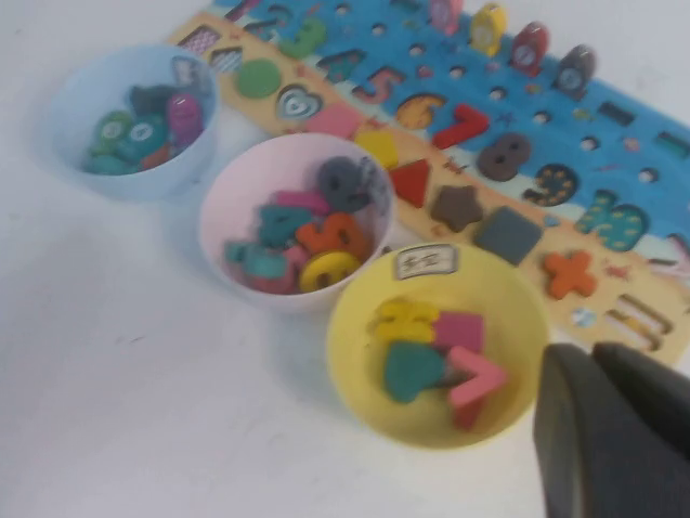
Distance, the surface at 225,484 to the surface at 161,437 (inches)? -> about 2.0 in
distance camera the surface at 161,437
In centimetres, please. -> about 39.0 cm
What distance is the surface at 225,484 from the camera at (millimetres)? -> about 372 mm
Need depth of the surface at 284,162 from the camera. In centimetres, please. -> about 44.9 cm
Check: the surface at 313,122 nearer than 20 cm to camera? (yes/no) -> no
